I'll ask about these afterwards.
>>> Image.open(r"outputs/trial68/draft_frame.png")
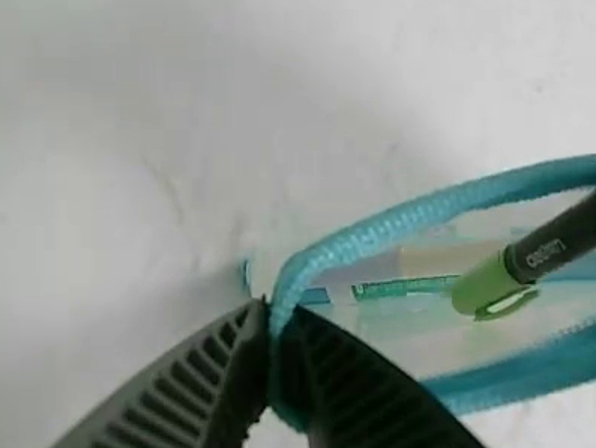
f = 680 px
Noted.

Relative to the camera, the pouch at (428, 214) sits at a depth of 5.4 inches.
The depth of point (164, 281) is 12.2 inches.
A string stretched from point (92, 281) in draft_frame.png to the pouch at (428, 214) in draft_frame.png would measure 8.4 inches.
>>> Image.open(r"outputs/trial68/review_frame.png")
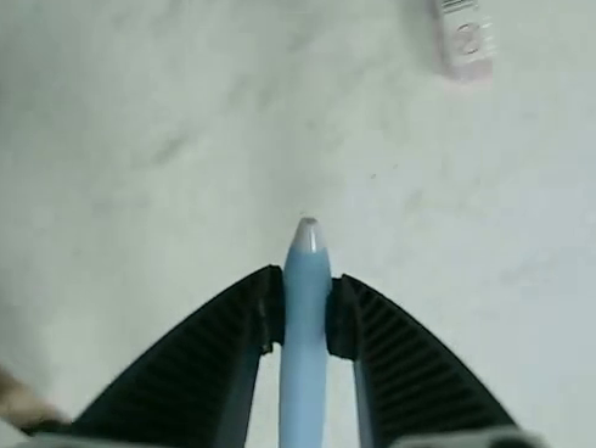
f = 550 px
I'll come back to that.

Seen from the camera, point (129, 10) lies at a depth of 7.8 inches.
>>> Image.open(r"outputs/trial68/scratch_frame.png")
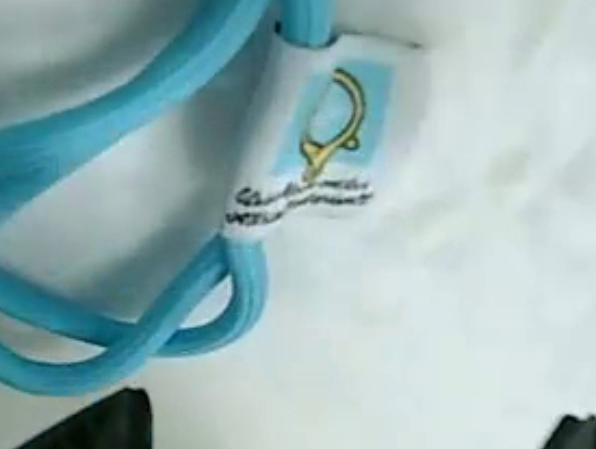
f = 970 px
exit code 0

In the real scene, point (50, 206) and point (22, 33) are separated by 1.3 inches, point to point.
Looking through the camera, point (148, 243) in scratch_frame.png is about 6.7 inches away.
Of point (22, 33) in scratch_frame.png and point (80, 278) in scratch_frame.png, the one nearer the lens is point (22, 33) in scratch_frame.png.
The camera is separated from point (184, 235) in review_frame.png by 9.2 inches.
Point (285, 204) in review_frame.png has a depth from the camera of 8.9 inches.
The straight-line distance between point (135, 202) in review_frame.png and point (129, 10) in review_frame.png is 2.9 inches.
